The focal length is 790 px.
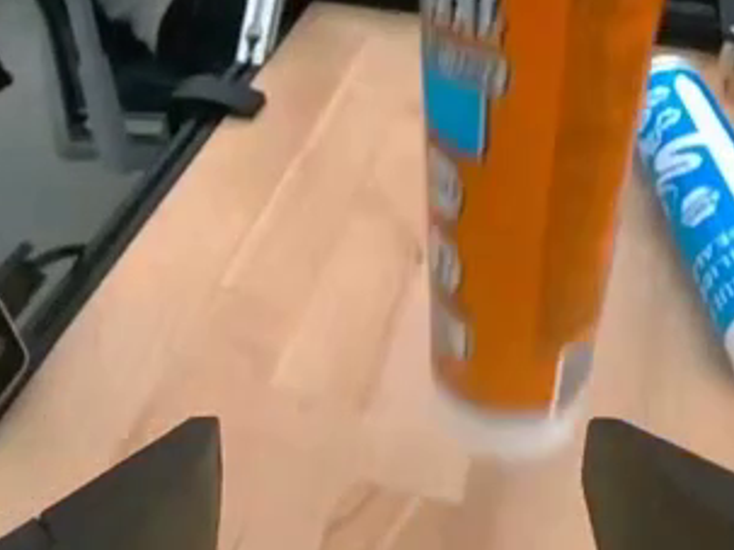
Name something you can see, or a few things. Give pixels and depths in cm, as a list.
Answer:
- orange cartridge (538, 144): 17.3 cm

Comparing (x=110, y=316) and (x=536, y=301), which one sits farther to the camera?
(x=110, y=316)

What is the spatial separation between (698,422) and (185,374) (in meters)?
0.222

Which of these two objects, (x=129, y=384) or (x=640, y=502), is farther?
(x=129, y=384)

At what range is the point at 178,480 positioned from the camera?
0.264 feet

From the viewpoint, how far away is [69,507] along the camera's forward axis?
7.3 centimetres

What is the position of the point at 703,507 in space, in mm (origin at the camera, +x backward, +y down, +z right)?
(-78, 23, 33)

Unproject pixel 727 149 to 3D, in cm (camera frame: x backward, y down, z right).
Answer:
(-39.9, -6.2, 17.8)

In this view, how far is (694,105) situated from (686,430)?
18.9cm

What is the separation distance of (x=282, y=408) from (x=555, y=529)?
121mm

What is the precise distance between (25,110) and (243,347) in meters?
1.944

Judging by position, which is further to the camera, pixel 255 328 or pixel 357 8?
pixel 357 8

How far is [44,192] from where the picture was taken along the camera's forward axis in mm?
1785

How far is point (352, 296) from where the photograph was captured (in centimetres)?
38.4

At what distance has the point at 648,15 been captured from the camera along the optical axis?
0.526 feet

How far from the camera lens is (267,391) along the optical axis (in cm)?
34.0

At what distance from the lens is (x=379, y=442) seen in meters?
0.322

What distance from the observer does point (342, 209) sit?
1.425ft
